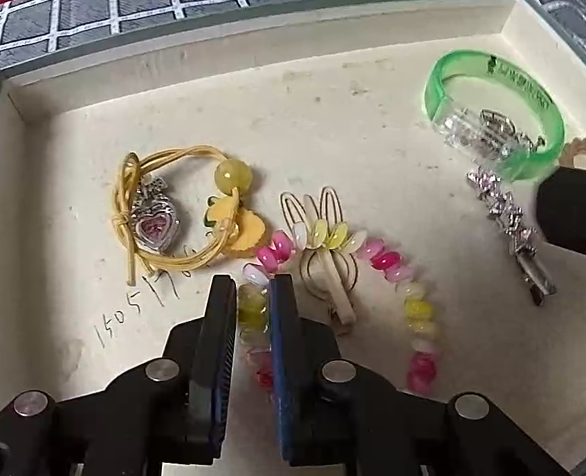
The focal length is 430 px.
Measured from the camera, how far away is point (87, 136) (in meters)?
0.167

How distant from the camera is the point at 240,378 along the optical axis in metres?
0.128

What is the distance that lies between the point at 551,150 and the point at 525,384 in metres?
0.104

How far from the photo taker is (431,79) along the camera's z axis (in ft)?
0.596

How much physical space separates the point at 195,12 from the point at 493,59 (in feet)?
0.564

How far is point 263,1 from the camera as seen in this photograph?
0.232m

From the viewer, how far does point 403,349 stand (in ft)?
0.450

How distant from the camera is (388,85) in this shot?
0.194 meters

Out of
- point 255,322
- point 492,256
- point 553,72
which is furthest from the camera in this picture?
point 553,72

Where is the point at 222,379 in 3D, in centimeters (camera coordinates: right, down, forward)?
(-1.4, 2.9, 8.3)

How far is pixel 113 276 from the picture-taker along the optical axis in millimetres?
141

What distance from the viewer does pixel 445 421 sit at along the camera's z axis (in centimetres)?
7.5

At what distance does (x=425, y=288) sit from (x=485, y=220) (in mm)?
43

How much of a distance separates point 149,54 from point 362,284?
0.130 m

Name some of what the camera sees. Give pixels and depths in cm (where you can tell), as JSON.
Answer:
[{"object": "rabbit clip", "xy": [321, 252], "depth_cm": 14.8}, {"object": "cream tray", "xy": [180, 93], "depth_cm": 18.2}, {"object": "star hair clip", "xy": [512, 231], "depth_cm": 15.8}, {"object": "pink-yellow bead bracelet", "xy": [416, 313]}, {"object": "green bangle", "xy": [499, 79]}]

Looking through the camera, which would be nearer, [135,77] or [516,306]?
[516,306]

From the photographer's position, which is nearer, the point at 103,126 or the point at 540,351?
the point at 540,351

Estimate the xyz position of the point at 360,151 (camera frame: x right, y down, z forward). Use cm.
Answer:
(2.8, -3.5, 17.4)
